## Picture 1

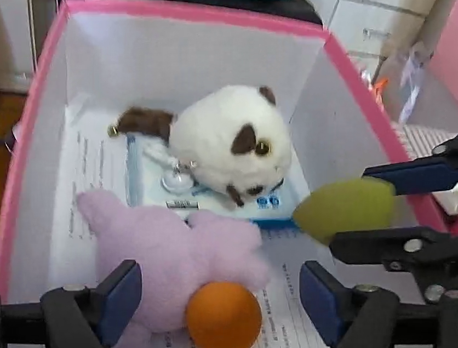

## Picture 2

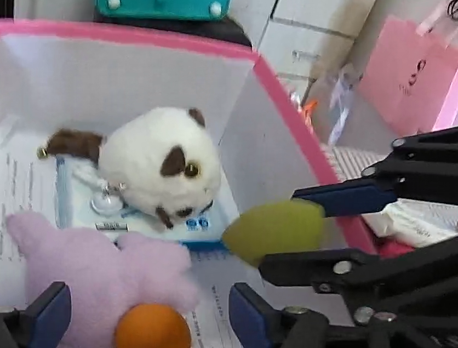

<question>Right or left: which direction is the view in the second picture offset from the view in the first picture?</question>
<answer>right</answer>
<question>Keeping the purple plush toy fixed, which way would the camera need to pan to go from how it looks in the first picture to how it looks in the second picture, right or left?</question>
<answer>right</answer>
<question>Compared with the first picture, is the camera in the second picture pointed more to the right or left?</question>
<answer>right</answer>
